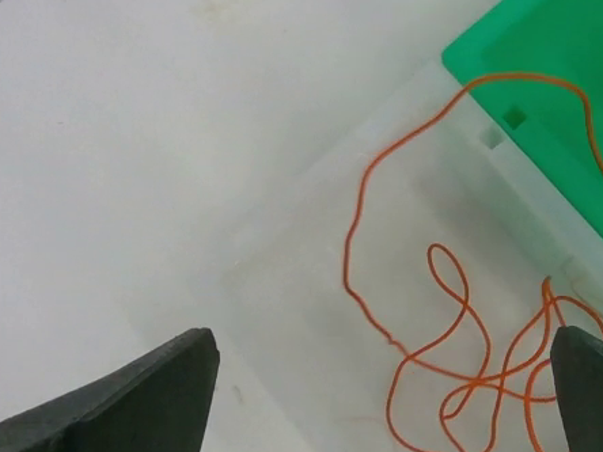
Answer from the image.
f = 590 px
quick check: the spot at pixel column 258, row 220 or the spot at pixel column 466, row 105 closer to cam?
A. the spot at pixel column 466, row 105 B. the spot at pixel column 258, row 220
A
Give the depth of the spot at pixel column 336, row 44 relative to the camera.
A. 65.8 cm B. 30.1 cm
B
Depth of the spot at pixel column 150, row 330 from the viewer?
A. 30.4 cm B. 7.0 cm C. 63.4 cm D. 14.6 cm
A
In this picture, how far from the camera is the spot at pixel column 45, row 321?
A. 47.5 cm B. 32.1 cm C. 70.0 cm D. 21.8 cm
B
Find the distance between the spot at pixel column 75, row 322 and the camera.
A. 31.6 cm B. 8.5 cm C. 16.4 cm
A
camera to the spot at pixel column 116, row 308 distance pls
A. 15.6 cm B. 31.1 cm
B
